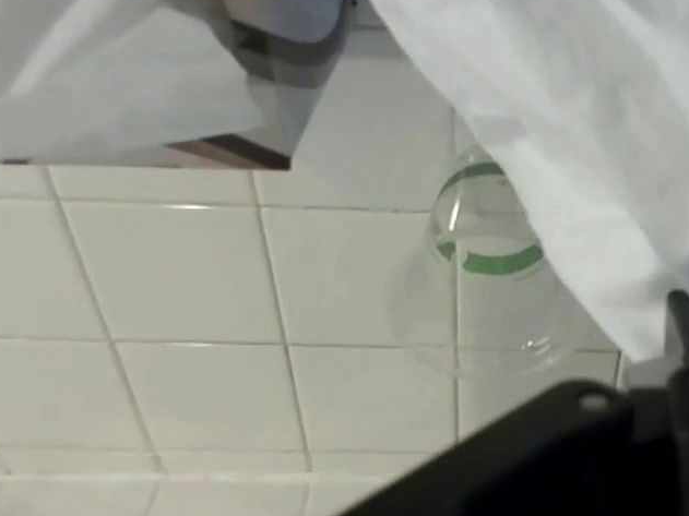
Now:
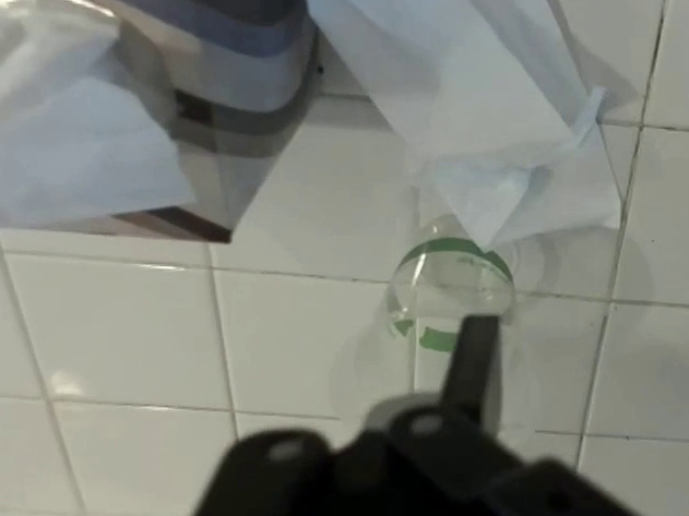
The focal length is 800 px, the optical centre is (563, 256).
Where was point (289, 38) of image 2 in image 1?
out of view
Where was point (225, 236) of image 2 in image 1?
[285, 163]
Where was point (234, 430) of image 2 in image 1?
[288, 362]
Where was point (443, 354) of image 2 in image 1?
[490, 278]
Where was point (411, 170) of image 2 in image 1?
[445, 99]
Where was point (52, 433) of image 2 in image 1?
[117, 373]
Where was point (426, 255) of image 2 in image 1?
[464, 182]
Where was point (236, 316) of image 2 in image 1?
[284, 252]
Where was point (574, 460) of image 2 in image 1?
[614, 377]
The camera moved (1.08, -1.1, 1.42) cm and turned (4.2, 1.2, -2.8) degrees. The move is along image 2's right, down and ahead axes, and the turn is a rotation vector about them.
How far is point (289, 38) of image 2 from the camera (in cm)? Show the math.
Same point in image 1: out of view, so can't triangulate
Depth ≈ 29.9 cm
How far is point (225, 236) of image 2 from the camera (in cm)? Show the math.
Same point in image 1: (285, 163)
Lens distortion: small
With the camera's turn undone = (285, 163) rotated by (-4.2, -1.2, 2.8) degrees = (271, 208)
Parallax in x = 271 − 225 = 46 px
Pixels from centre = 271 − 563 = -292 px
Depth = (focal length × move right − pixels from centre × move ahead) ÷ parallax = (800 × 1.08 − (-292) × 1.42) ÷ 46 = (864 − (-414.64)) ÷ 46 = 1278.64 ÷ 46 = 27.8 cm
